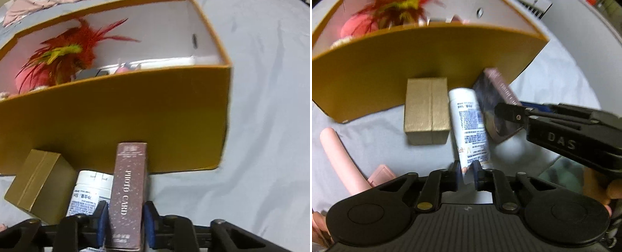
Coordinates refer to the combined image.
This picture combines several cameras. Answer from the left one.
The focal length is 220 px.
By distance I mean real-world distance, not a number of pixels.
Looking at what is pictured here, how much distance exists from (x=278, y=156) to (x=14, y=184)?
27.6 centimetres

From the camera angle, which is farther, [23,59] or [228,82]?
[23,59]

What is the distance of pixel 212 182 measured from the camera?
210mm

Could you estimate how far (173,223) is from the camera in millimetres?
92

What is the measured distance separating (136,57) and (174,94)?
237mm

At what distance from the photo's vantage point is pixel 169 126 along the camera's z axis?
0.569ft

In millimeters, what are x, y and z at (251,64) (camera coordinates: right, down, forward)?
(167, -109, 347)

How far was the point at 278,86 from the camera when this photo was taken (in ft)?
0.99

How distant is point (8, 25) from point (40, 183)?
45.83 inches

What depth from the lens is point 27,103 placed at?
155 millimetres

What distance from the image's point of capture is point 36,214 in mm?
156

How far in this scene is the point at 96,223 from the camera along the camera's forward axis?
0.09 meters

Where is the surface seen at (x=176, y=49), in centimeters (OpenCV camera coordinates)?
(3.8, -12.6, 35.0)

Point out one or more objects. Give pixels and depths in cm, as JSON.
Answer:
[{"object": "orange box", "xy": [100, 120], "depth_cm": 16.9}]

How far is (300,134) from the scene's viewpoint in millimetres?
236

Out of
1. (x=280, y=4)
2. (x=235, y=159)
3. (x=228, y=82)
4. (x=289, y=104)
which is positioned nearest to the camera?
(x=228, y=82)

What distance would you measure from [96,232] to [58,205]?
0.12 m

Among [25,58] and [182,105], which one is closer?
[182,105]
